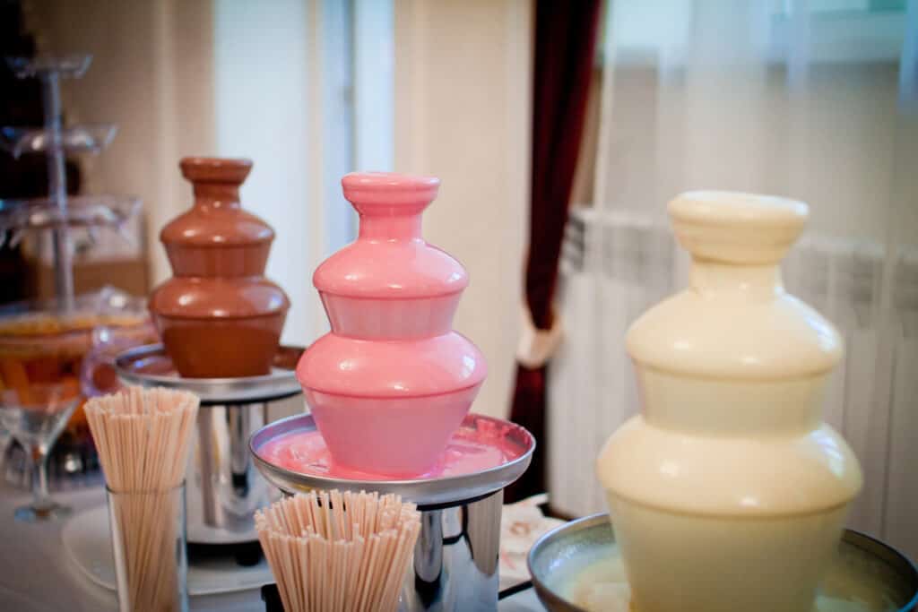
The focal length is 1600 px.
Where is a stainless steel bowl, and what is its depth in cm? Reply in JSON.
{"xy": [403, 488], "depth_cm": 140.0}
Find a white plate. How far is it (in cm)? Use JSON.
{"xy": [200, 573], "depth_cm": 175.4}
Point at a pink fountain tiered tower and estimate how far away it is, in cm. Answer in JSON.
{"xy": [390, 338], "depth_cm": 147.8}
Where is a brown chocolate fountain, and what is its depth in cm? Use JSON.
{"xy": [220, 349], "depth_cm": 186.0}
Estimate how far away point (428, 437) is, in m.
1.49
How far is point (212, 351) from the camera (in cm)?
185.9
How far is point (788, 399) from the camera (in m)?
1.27
